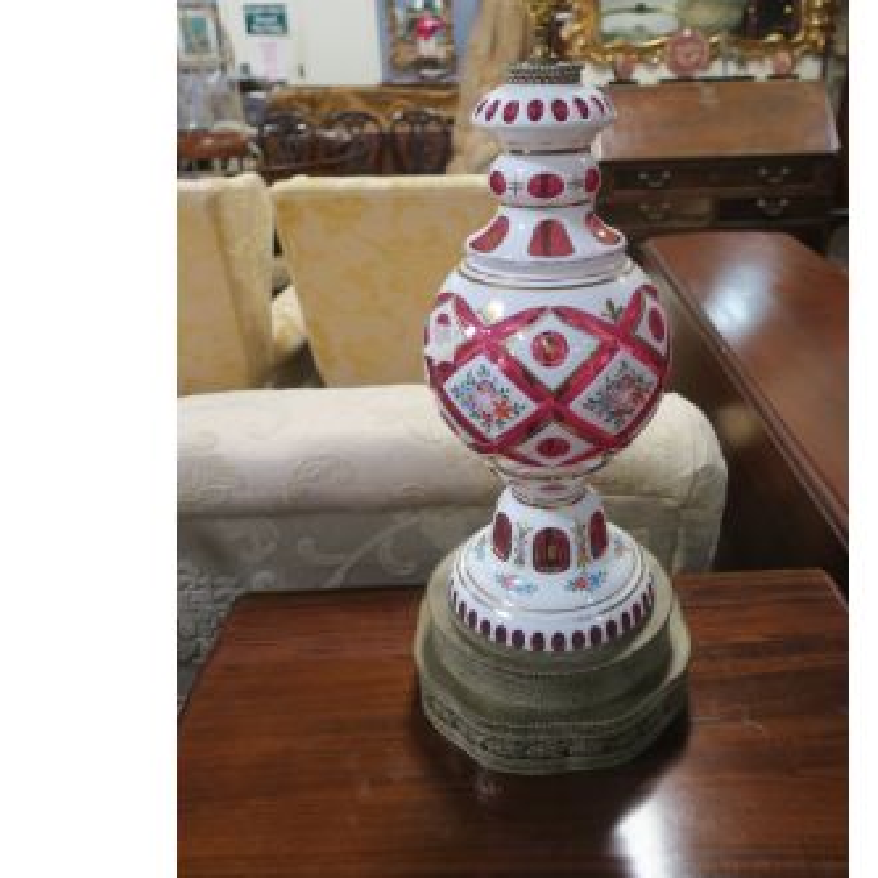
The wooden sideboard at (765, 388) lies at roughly 1123 millimeters from the camera.
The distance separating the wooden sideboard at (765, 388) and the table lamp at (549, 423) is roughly 490 millimeters.
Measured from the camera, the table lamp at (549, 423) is 698 millimeters away.
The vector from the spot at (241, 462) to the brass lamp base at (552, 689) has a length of 387 millimeters.
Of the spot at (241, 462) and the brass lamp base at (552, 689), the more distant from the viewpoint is the spot at (241, 462).
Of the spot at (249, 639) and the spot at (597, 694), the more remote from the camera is the spot at (249, 639).
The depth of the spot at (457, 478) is 987 millimeters.
